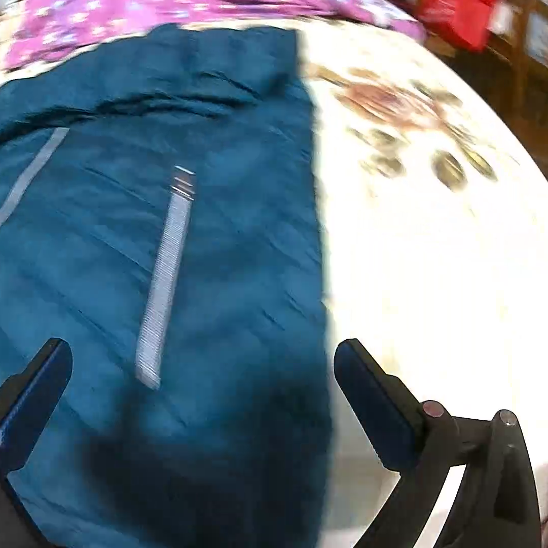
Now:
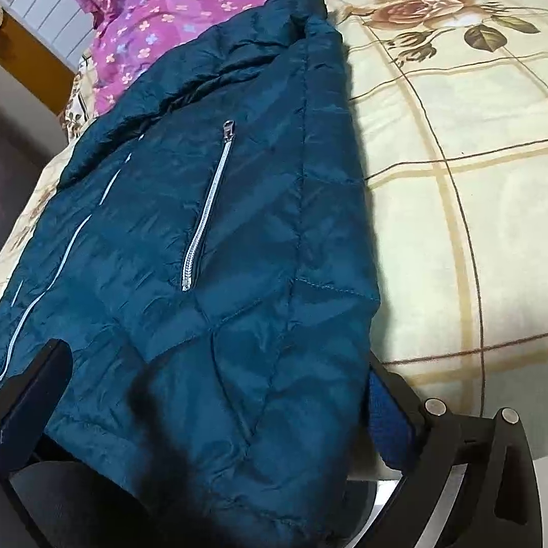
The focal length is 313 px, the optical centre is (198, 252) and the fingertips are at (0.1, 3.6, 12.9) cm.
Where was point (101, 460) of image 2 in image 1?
[68, 534]
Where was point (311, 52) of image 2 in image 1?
[290, 124]
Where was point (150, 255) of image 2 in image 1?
[92, 325]
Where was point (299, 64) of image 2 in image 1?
[276, 134]
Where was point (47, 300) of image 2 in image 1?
out of view
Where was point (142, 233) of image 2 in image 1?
[76, 287]
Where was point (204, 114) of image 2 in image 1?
[152, 143]
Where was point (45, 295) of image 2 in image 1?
out of view
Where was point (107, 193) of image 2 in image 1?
[22, 200]
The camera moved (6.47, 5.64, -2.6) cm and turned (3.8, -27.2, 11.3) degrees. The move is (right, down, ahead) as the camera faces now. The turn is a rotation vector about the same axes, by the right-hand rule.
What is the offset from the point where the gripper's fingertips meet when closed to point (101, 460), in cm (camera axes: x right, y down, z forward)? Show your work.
Match in image 1: (68, 534)
Lens distortion: large, but it mostly cancels out here
With the camera's turn undone = (68, 534) rotated by (-3.8, 27.2, -11.3) degrees = (280, 568)
Disparity in x = 280 - 101 = 179 px
Pixels from centre = 280 - 198 = 82 px
Depth = (focal length * move right - pixels from centre * move ahead) / disparity = (313 * 6.47 - 82 * (-2.6)) / 179 = (2025.11 - (-213.2)) / 179 = 2238.31 / 179 = 12.5 cm
Right of the camera ≈ -4.9 cm
Down from the camera ≈ 10.3 cm
Offset = (right, down, depth) - fingertips = (-4.9, 10.3, 12.5) - (0.1, 3.6, 12.9) = (-5.0, 6.7, -0.4) cm
Would the fingertips close on that exact spot? no
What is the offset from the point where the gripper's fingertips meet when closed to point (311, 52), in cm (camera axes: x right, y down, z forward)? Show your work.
Match in image 1: (290, 124)
Lens distortion: too large to triangulate
Estimated depth ≈ 22.6 cm
Right of the camera ≈ 10.1 cm
Down from the camera ≈ -18.0 cm
Offset = (right, down, depth) - fingertips = (10.1, -18.0, 22.6) - (0.1, 3.6, 12.9) = (10.0, -21.6, 9.7) cm
Would the fingertips close on that exact spot? no
